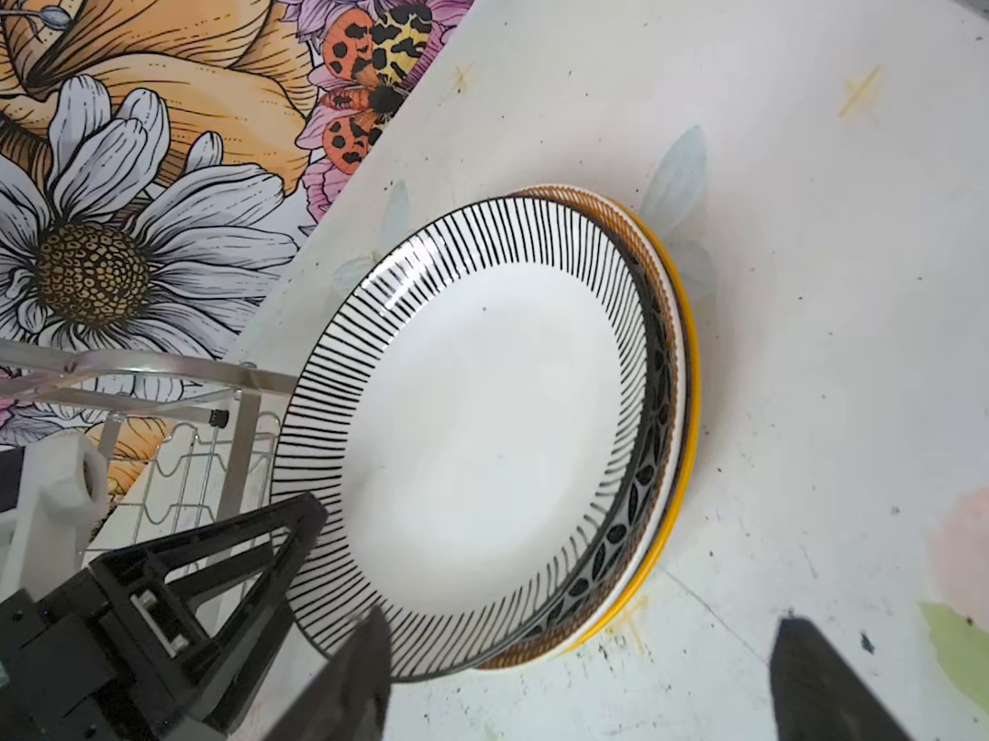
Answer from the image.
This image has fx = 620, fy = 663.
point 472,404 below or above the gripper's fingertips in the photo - above
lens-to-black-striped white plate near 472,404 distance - 32.5 cm
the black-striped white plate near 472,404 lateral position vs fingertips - left: 5.3 cm
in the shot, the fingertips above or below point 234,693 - above
